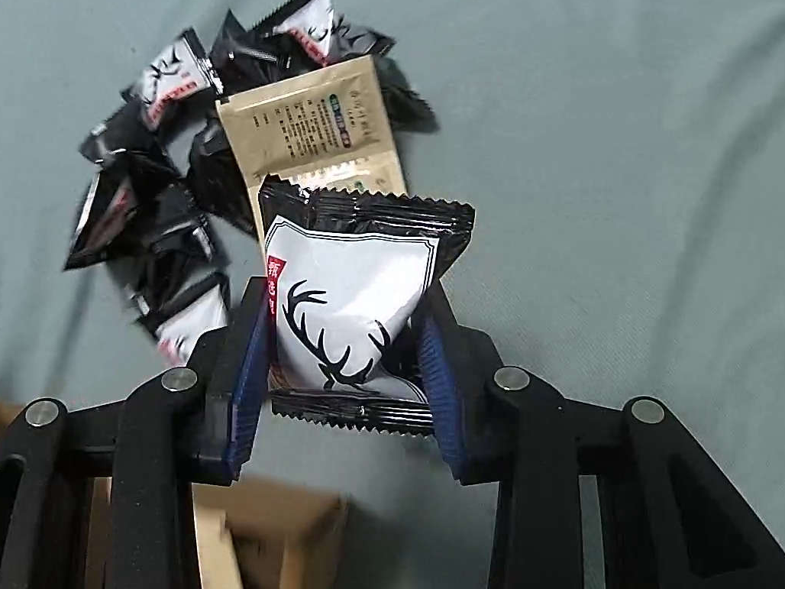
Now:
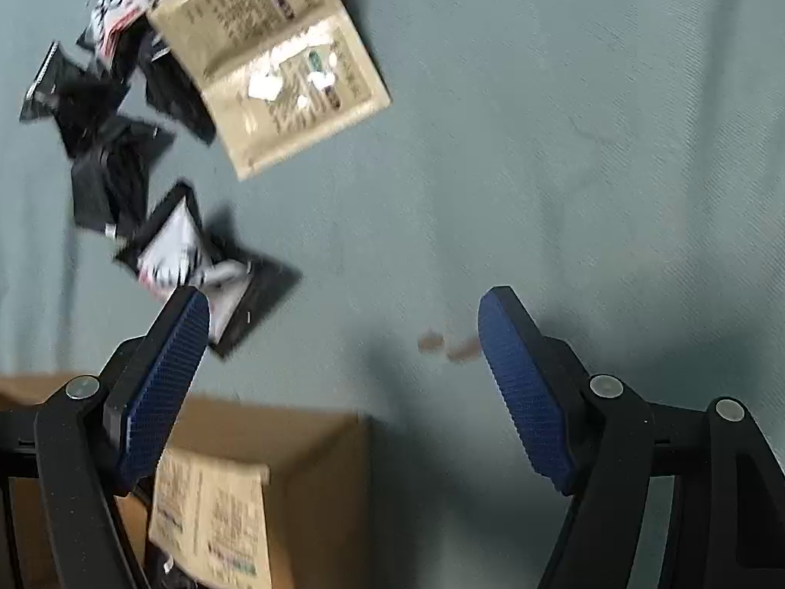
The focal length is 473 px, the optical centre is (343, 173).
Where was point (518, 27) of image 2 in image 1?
[539, 200]
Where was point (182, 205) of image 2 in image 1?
[216, 292]
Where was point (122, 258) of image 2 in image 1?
[142, 322]
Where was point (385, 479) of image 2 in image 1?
[356, 554]
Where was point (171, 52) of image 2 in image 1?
[229, 148]
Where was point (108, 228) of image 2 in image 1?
[131, 290]
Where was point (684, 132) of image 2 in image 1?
[655, 311]
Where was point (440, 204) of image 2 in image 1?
hidden
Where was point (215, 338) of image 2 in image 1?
hidden
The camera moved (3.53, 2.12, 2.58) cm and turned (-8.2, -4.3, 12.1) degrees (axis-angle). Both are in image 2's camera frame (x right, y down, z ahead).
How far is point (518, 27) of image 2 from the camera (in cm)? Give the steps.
Match in image 1: (539, 200)
Lens distortion: too large to triangulate
Depth ≈ 17.8 cm
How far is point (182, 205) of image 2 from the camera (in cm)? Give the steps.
Match in image 1: (216, 292)
Lens distortion: small
Corrected for the turn = (216, 292) rotated by (8.2, 4.3, -12.1) degrees = (276, 240)
Shift in x = 276 - 182 = 94 px
Pixels from centre = 276 - 343 = -67 px
Depth = (focal length * move right - pixels from centre * move ahead) / shift = (473 * 3.53 - (-67) * 2.58) / 94 = (1669.69 - (-172.86)) / 94 = 1842.55 / 94 = 19.6 cm
